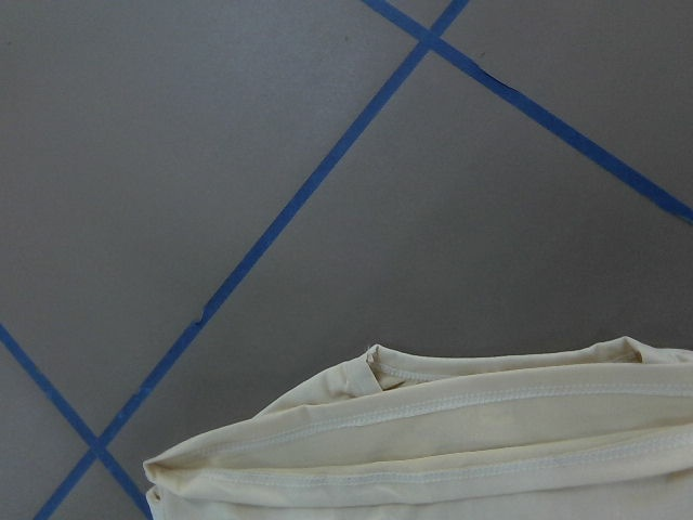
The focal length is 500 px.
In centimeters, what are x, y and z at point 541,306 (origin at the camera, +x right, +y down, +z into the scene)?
(12.2, 3.0, 31.5)

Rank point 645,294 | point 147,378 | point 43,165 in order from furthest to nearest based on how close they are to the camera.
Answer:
point 43,165 → point 147,378 → point 645,294

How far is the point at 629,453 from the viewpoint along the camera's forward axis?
28.5 cm

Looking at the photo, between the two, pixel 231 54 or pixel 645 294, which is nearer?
pixel 645 294

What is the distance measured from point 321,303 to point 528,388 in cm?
14.4

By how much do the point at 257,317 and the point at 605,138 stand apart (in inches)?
10.29

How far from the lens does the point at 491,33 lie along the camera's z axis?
0.344 metres

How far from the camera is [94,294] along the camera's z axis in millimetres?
396

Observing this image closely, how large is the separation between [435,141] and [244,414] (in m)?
0.234

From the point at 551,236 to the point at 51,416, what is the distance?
39.4 cm

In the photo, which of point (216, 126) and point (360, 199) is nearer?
point (360, 199)

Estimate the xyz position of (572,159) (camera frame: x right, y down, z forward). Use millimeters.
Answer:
(144, -63, 321)

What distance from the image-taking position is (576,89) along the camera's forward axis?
32.6cm

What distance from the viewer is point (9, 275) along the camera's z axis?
1.386 ft

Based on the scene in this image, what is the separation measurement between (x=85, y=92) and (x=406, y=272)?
317 mm

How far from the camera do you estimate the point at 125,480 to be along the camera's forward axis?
36.8 cm

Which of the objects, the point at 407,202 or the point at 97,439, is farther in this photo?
the point at 97,439

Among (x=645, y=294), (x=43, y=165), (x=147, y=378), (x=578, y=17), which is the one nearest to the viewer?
(x=645, y=294)

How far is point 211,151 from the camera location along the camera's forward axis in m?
0.387

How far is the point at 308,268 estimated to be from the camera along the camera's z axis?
356 millimetres

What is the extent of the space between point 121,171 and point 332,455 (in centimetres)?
27.5

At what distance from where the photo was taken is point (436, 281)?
33.4cm

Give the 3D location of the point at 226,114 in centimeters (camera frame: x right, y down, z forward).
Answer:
(-9.4, -11.2, 38.8)
